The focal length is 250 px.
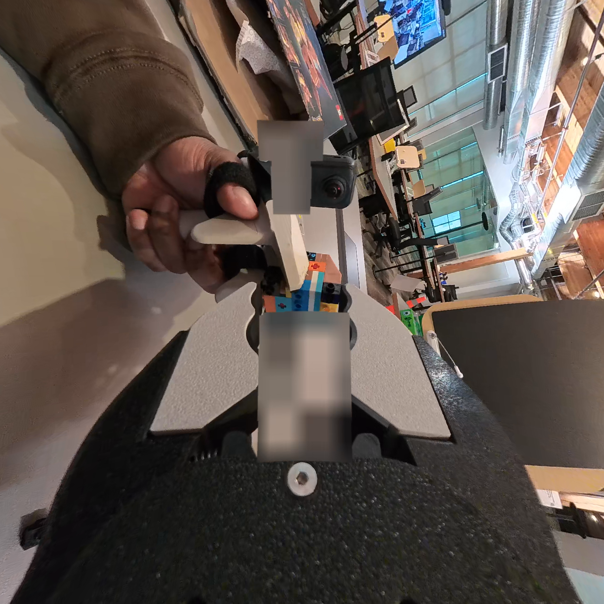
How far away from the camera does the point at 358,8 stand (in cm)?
305.4

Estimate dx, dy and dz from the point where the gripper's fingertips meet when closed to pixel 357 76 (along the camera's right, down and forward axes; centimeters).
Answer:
(38.8, -157.2, 163.4)

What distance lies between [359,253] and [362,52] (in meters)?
3.224

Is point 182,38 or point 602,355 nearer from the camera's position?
point 182,38

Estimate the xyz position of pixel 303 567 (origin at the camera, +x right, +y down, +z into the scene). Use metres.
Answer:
(0.000, 0.042, 0.040)

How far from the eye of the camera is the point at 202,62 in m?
0.327

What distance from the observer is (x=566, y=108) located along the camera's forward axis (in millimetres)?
3929

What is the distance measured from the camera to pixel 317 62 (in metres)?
0.505

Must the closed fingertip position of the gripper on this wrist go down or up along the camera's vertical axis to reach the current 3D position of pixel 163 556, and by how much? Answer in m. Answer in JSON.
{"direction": "down", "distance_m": 0.049}

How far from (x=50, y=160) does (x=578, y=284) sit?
23.119 ft

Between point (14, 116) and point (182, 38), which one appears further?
point (182, 38)

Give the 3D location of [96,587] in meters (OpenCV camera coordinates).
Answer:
(-0.030, 0.042, 0.038)

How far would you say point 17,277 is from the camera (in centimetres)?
15.1

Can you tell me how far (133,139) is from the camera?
6.85 inches

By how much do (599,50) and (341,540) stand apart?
19.755 ft

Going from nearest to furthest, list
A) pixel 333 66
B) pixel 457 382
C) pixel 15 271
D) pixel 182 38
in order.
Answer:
pixel 457 382 < pixel 15 271 < pixel 182 38 < pixel 333 66

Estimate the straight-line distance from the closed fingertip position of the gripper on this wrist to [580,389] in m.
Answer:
0.604

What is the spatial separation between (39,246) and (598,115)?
4.388 m

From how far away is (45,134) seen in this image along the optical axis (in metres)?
0.175

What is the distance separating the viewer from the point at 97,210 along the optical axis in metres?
0.194

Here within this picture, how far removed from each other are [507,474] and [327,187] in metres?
0.231

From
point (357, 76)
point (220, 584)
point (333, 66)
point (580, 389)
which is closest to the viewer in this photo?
point (220, 584)

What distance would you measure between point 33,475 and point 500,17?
7312 mm

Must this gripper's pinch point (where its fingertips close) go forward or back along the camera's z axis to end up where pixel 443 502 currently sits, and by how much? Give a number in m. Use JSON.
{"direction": "back", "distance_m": 0.097}

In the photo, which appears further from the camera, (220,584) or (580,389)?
(580,389)

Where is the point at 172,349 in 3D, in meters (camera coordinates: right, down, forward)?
(-0.043, 0.016, 0.085)

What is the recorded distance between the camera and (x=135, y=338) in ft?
0.652
